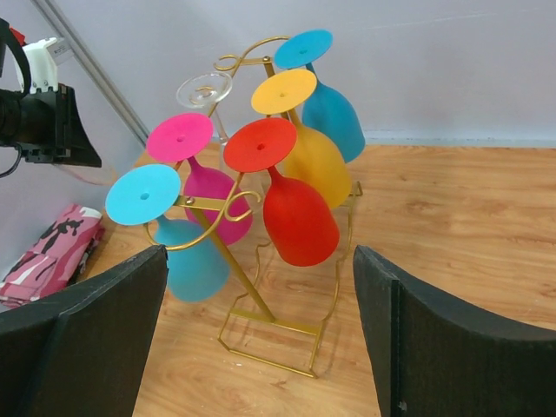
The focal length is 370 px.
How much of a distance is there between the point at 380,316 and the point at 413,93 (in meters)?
0.672

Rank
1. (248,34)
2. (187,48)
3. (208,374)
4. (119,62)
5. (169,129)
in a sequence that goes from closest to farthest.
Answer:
(169,129) → (208,374) → (248,34) → (187,48) → (119,62)

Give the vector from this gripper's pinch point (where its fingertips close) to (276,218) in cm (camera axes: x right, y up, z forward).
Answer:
(0.6, 0.8, 25.7)

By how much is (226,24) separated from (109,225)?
524 mm

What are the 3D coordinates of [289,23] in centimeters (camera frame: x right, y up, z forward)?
(2.1, 33.3, 66.7)

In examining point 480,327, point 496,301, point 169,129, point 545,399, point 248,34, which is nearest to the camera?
point 545,399

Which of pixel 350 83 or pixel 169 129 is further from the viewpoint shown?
pixel 350 83

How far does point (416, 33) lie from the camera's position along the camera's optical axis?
607 mm

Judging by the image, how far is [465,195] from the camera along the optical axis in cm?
64.2

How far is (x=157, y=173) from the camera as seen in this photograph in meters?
0.370

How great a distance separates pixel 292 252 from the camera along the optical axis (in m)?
0.433

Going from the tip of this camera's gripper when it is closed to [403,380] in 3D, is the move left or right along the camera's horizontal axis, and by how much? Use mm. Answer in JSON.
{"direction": "right", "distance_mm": 39}

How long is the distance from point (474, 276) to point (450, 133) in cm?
31.5

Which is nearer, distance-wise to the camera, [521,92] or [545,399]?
[545,399]

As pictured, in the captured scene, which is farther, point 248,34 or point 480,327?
point 248,34

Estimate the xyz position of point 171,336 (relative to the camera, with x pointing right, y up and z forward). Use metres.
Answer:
(-0.185, -0.223, 0.647)

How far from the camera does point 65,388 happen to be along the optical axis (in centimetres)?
7.8

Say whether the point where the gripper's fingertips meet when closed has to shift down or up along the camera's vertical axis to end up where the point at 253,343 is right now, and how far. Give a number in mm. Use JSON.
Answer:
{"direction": "down", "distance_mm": 197}

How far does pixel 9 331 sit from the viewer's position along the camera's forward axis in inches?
2.54

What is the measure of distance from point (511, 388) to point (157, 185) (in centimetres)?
34.6

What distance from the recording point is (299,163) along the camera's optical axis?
446 mm

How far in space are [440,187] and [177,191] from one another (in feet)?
1.637

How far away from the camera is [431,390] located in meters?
0.078

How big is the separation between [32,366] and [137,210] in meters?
0.294

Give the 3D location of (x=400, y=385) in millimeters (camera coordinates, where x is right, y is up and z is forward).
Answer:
(31, -45, 96)

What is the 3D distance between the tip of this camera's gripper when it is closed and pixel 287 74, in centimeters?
31.8

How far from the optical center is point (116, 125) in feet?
3.313
